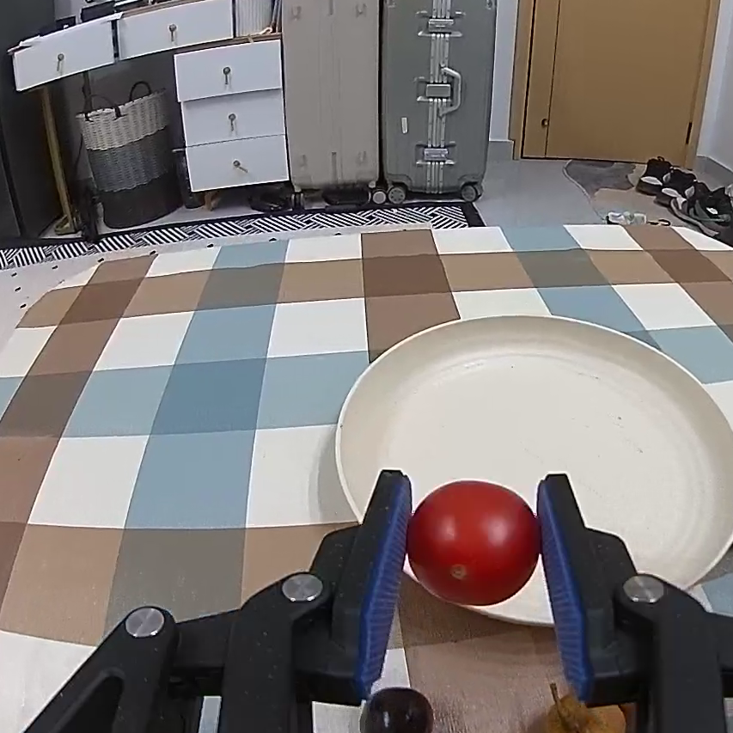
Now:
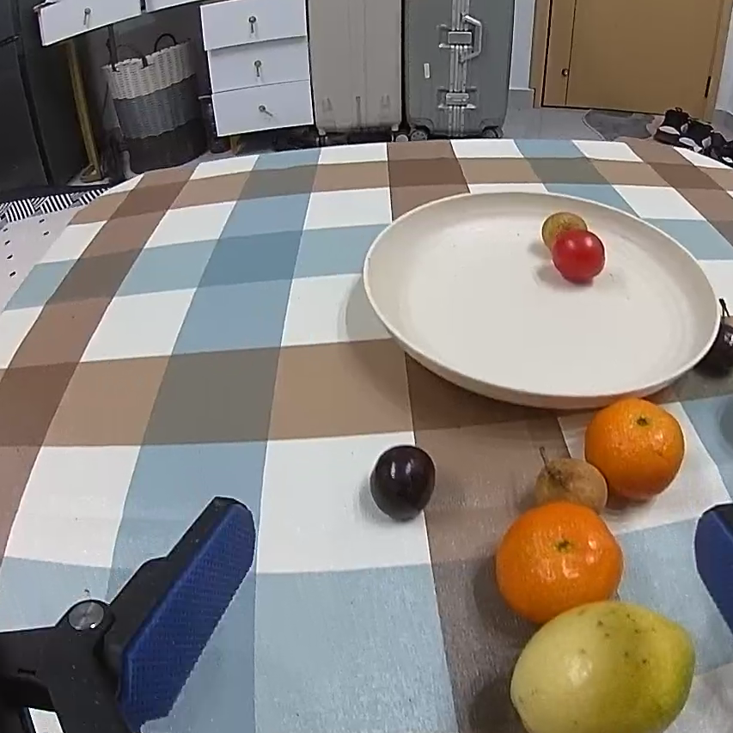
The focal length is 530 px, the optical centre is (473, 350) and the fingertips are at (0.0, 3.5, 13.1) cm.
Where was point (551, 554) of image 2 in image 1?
out of view
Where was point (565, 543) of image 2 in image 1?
out of view
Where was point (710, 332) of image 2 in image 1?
out of view
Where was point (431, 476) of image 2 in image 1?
[429, 718]
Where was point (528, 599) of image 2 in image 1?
out of view
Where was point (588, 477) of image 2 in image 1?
[606, 722]
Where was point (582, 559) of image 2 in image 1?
out of view
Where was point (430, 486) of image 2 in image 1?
[428, 729]
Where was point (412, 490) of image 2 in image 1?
out of view
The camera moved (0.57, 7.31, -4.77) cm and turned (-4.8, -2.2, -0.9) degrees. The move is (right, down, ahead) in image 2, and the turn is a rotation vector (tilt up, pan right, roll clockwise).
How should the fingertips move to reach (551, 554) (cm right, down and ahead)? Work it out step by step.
Match in image 1: out of view, so can't triangulate
Depth by eye ≈ 17.8 cm
Right of the camera ≈ 2.8 cm
Down from the camera ≈ 7.3 cm
Offset = (right, down, depth) − fingertips = (2.8, 7.3, 17.8) − (0.0, 3.5, 13.1) = (2.8, 3.8, 4.7) cm
Between the fingers? no
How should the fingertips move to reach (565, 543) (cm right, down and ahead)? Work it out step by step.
Match in image 1: out of view, so can't triangulate
Depth by eye ≈ 18.0 cm
Right of the camera ≈ 3.3 cm
Down from the camera ≈ 7.0 cm
Offset = (right, down, depth) − fingertips = (3.3, 7.0, 18.0) − (0.0, 3.5, 13.1) = (3.3, 3.5, 4.9) cm
Between the fingers? no
